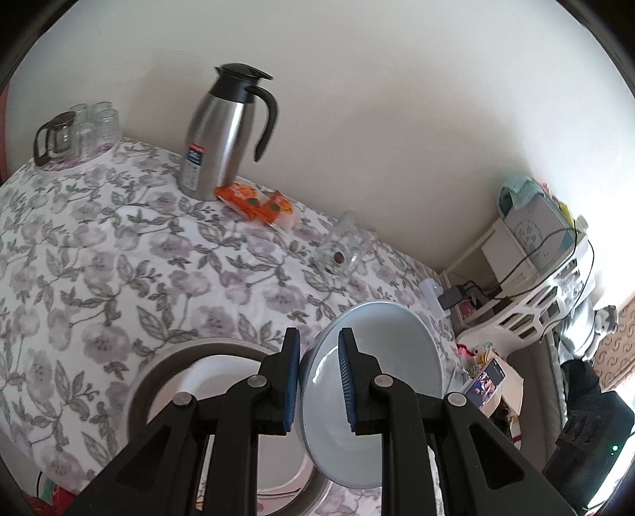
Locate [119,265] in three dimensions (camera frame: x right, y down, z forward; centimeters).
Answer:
(-30.0, -1.2, 28.1)

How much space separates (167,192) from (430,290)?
2.174 feet

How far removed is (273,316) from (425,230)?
1.708 feet

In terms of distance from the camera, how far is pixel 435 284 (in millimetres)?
617

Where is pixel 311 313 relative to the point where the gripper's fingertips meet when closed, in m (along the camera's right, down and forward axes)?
(-0.009, 0.033, 0.277)

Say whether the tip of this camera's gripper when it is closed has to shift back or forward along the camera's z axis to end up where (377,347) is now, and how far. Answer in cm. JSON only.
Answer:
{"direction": "forward", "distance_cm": 2.7}

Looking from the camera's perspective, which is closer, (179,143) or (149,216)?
(149,216)

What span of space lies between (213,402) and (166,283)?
11.87 inches

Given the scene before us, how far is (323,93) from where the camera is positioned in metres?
0.42

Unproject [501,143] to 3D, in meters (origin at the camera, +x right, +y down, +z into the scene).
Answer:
(0.494, -0.349, 0.442)

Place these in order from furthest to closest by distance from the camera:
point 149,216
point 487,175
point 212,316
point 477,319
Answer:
point 477,319 → point 487,175 → point 149,216 → point 212,316

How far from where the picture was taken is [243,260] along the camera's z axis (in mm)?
405

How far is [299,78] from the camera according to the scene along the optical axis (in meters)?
0.40

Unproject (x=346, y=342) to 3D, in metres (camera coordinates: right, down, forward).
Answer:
(0.014, 0.032, 0.108)

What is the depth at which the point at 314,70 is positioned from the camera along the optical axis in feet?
1.25

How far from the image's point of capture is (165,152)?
1.554 ft

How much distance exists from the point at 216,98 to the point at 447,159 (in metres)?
0.54

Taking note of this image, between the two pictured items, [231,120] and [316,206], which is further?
[316,206]

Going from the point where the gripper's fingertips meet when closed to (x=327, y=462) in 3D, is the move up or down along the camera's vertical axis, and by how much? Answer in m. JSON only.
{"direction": "down", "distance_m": 0.067}

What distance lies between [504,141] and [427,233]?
0.38m

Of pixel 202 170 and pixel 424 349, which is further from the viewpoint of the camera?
pixel 202 170

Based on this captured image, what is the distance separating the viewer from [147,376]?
18.7cm

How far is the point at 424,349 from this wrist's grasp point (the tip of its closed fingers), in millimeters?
83

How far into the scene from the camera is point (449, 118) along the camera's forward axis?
0.43m

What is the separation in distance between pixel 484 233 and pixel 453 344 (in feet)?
1.18

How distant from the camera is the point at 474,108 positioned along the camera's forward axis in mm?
397

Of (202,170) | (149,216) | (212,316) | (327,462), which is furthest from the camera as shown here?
(202,170)
